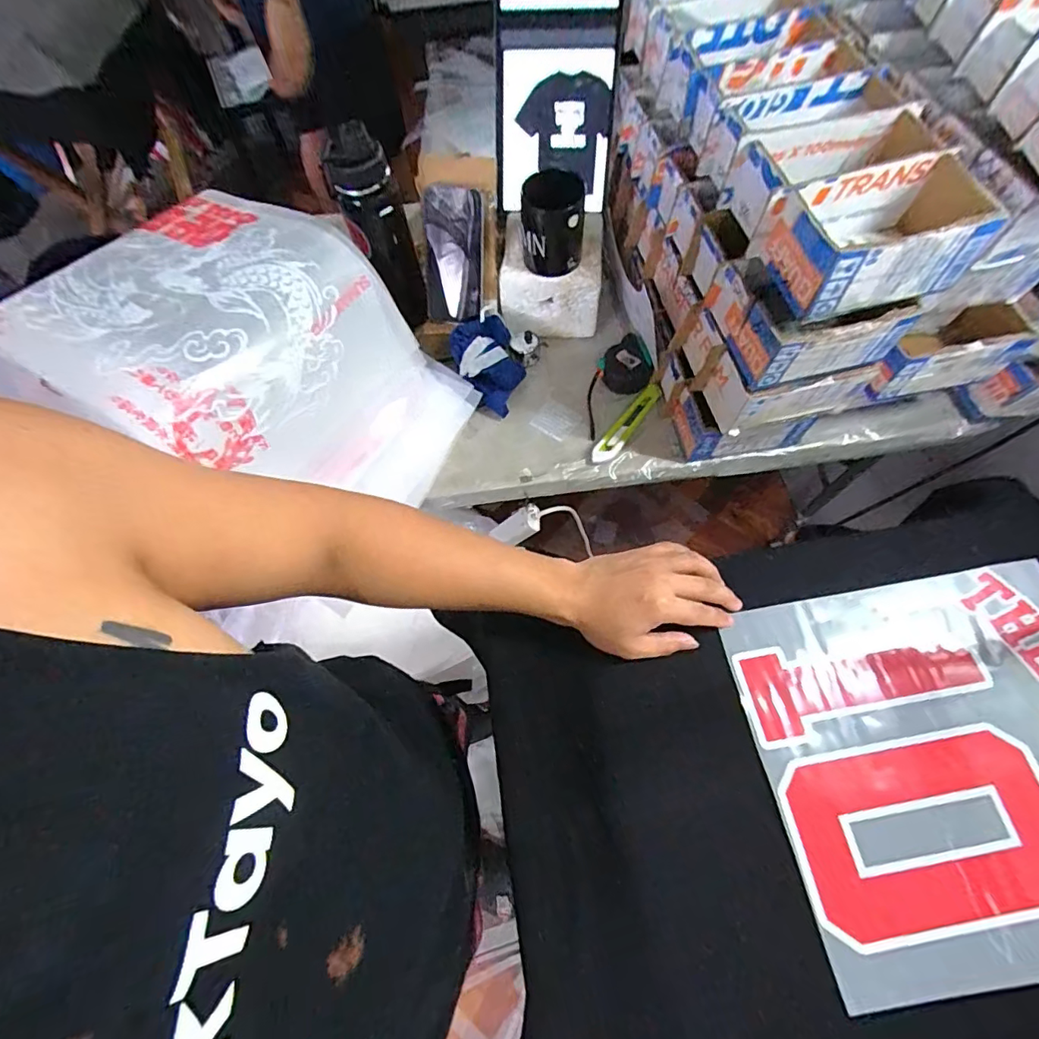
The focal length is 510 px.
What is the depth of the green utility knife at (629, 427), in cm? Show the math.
Edges: (660, 387), (593, 463)
Physical size across the view ≈ 14.7 cm
Size in the image = √((660 - 593)² + (463 - 387)²) = 101 px
Distance = focal length · physical size / size in the image = 510 · 14.7 / 101 = 74.2 cm
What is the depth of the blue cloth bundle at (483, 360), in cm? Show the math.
Edges: (459, 323), (506, 416)
Physical size across the view ≈ 15.2 cm
Size in the image = √((506 - 459)² + (416 - 323)²) = 104 px
Distance = focal length · physical size / size in the image = 510 · 15.2 / 104 = 74.5 cm
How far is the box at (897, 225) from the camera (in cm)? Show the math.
Edges: (765, 265), (1001, 204)
Physical size across the view ≈ 22.8 cm
Size in the image = √((1001 - 765)² + (265 - 204)²) = 244 px
Distance = focal length · physical size / size in the image = 510 · 22.8 / 244 = 47.7 cm
